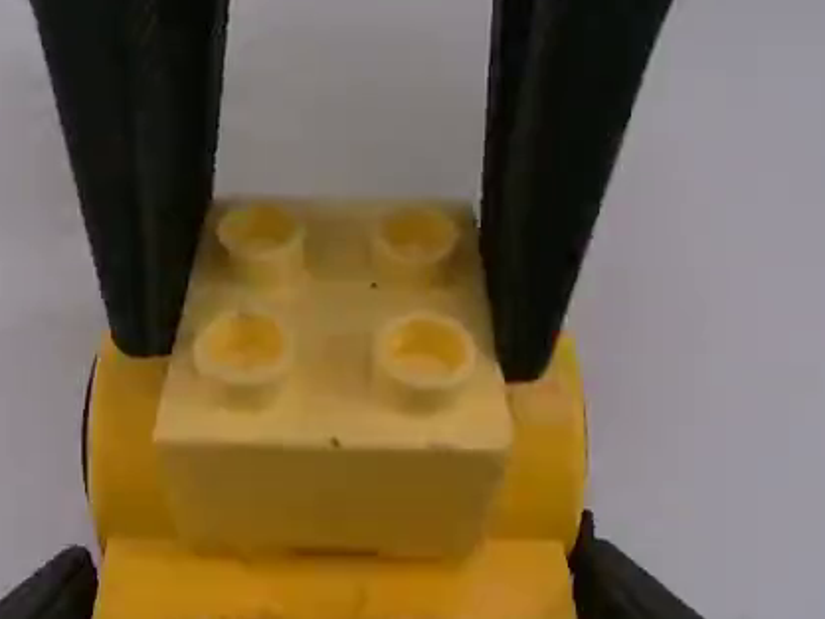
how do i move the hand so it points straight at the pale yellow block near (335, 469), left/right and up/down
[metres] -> 0.000 left / 0.029 up
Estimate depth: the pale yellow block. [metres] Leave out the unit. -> 0.069
